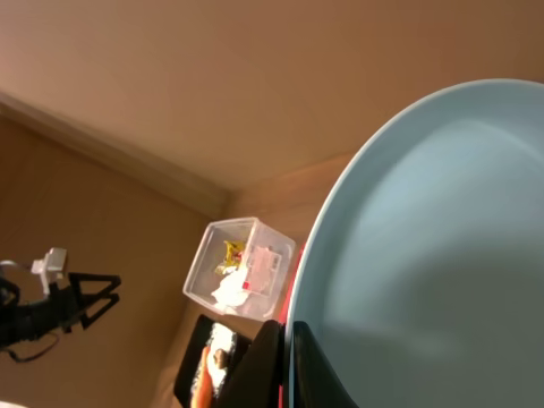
How far away from the viewer does the point at (167,74) sit? About 64.0 cm
What's the range from the camera to the point at (379,285)? About 12.5 cm
What distance separates the point at (135,374) from the camera? About 108.7 cm
What's the additional depth of the point at (220,251) compared with the point at (108,39)? About 33.4 cm
Which one is more distant from the lens: the point at (130,73) or the point at (105,203)? The point at (105,203)
how far is it the point at (108,39) to the point at (167,74) About 10.2 cm
